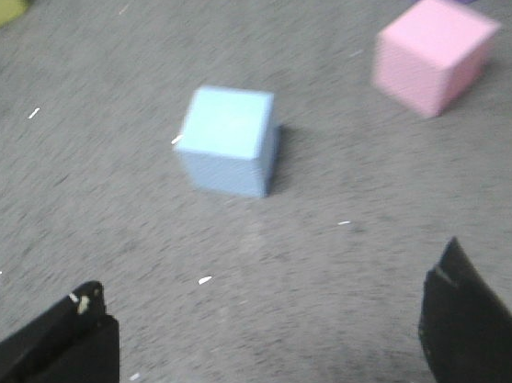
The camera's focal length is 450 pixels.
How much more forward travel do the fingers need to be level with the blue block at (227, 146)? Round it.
8 inches

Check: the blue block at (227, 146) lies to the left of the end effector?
yes

